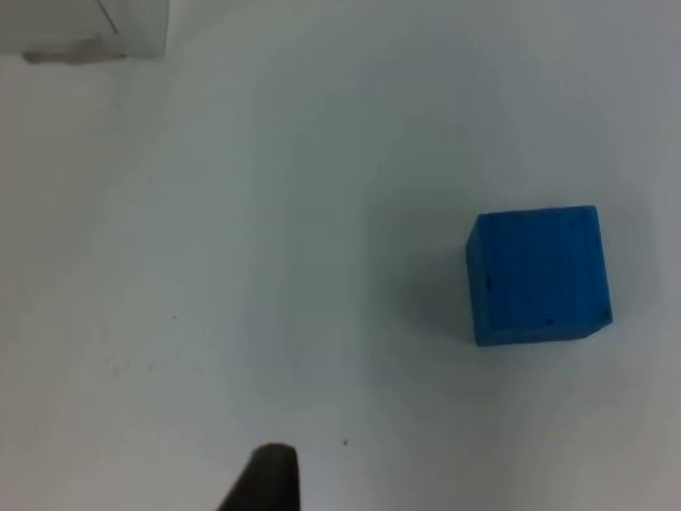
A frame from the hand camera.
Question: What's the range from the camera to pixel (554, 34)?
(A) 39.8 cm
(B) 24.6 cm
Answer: (A)

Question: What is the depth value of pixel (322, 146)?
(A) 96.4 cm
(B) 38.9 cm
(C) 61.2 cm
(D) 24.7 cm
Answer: (B)

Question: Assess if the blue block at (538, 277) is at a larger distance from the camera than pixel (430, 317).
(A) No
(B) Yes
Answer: (A)

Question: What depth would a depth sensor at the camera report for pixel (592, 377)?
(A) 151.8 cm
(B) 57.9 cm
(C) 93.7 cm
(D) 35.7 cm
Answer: (D)

